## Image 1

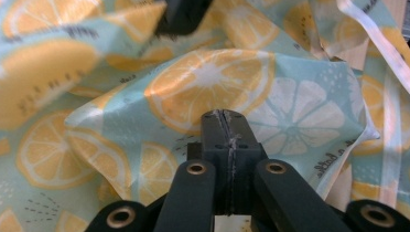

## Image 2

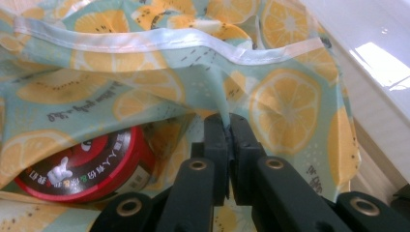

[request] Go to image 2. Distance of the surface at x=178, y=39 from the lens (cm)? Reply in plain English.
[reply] Approximately 8.8cm.
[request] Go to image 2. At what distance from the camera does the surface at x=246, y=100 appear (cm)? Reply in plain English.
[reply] It's about 11.0cm away.
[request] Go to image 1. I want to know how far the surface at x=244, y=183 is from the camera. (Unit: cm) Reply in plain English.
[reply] It's roughly 8.0cm from the lens.
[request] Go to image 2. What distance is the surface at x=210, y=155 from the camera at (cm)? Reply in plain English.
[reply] 7.5cm or so.
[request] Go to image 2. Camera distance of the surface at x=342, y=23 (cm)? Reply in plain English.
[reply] Estimated at 23.5cm.
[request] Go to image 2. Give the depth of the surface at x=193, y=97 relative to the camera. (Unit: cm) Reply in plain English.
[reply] About 9.7cm from the camera.
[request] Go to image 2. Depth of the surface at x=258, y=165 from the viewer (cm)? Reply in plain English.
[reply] Somewhere near 6.9cm.
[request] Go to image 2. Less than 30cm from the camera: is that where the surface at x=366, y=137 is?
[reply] yes
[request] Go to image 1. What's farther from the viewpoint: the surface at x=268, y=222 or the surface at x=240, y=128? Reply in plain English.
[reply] The surface at x=240, y=128 is further away.
